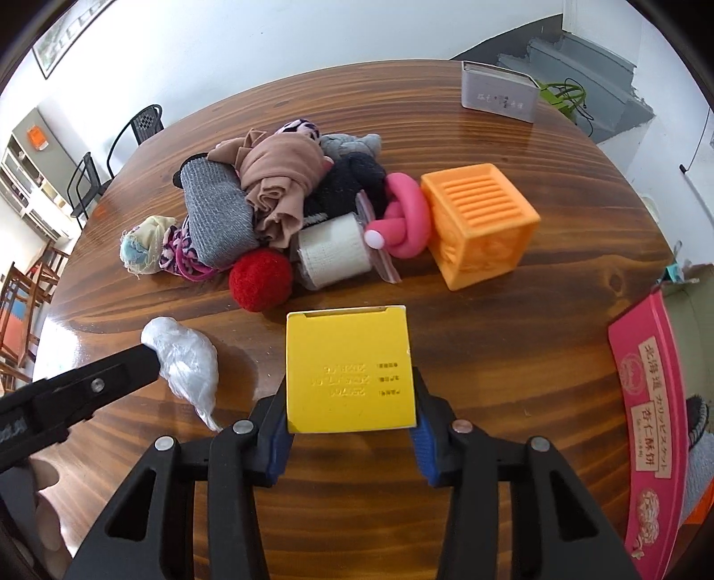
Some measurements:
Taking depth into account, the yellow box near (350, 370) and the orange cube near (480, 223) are 0.098 m apart.
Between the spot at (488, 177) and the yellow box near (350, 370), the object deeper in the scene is the spot at (488, 177).
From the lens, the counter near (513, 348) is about 0.142 m away.
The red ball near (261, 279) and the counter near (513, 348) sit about 0.156 m from each other.
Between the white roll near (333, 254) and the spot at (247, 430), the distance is 0.106 m.
